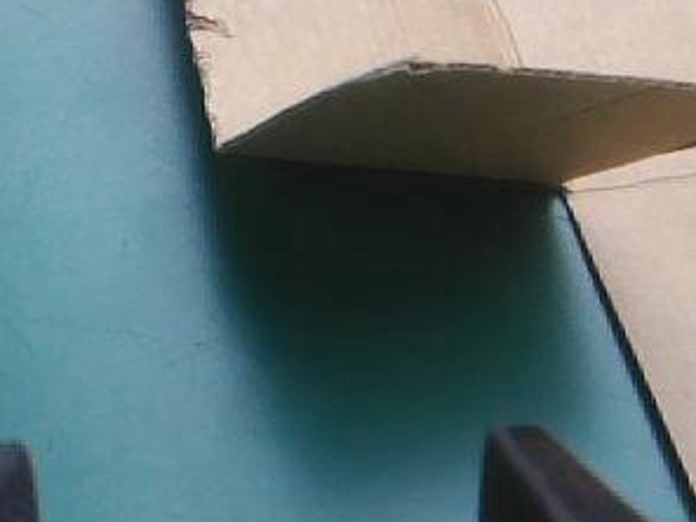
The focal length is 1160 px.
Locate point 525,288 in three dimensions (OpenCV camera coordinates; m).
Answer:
(0.043, 0.006, 0.288)

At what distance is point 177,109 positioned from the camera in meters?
0.308

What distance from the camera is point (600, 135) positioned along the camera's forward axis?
26.2cm

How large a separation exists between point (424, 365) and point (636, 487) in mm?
52

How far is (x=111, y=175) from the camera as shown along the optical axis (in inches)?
11.56

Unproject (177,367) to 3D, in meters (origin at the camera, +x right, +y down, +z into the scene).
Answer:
(-0.039, 0.025, 0.266)

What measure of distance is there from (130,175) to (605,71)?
134mm

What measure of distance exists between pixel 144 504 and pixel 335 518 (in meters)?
0.041

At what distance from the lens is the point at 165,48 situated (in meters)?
0.319

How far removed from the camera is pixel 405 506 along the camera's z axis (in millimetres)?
254

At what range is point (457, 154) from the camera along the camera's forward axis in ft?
0.905

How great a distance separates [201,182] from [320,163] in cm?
3.1

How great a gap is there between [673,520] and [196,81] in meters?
0.162

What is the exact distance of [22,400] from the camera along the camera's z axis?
25.8cm

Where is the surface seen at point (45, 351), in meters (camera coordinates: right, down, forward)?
(-0.070, 0.021, 0.265)

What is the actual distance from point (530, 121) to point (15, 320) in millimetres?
126

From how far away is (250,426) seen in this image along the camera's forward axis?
0.854ft

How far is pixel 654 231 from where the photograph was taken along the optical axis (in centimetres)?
29.7
